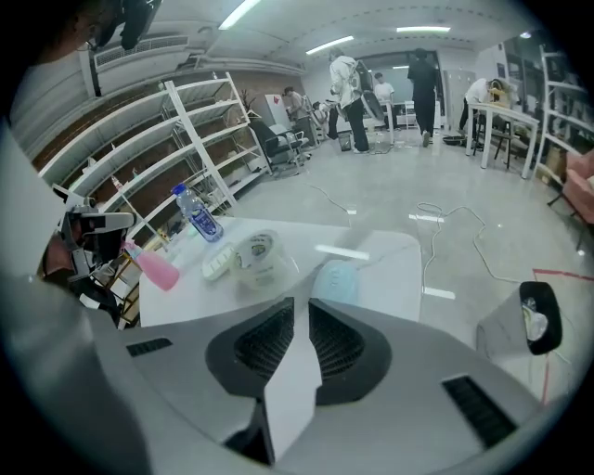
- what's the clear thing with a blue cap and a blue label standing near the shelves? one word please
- bottle
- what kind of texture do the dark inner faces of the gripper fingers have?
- they have a ridged, ribbed texture.
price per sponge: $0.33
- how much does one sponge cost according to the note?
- one sponge costs $0.33.
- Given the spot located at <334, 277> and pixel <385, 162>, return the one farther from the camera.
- pixel <385, 162>
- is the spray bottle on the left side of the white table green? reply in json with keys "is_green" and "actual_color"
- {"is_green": false, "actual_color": "pink"}
